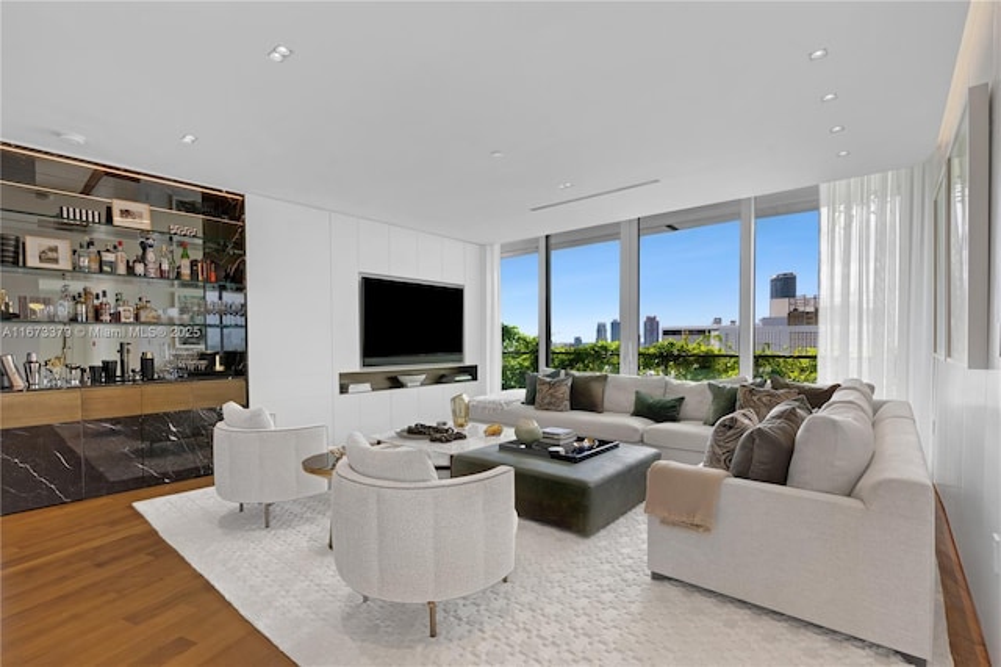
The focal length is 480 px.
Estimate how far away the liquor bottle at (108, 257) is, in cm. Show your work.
Edges: (107, 244), (109, 274)
Physical size ≈ 24.5 cm
Size in the image = √((109 − 107)² + (274 − 244)²) = 30 px
Depth = focal length × physical size ÷ size in the image = 480 × 24.5 ÷ 30 = 392.0 cm
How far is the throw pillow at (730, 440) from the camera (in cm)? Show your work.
Edges: (745, 409), (708, 467)
Physical size ≈ 35.4 cm
Size in the image = √((745 − 708)² + (467 − 409)²) = 69 px
Depth = focal length × physical size ÷ size in the image = 480 × 35.4 ÷ 69 = 246.3 cm
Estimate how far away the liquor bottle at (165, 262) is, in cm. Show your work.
Edges: (165, 245), (163, 278)
Physical size ≈ 29.5 cm
Size in the image = √((165 − 163)² + (278 − 245)²) = 33 px
Depth = focal length × physical size ÷ size in the image = 480 × 29.5 ÷ 33 = 429.1 cm
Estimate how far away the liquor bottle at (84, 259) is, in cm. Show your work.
Edges: (83, 242), (83, 272)
Physical size ≈ 24.7 cm
Size in the image = 272 − 242 = 30 px
Depth = focal length × physical size ÷ size in the image = 480 × 24.7 ÷ 30 = 395.2 cm
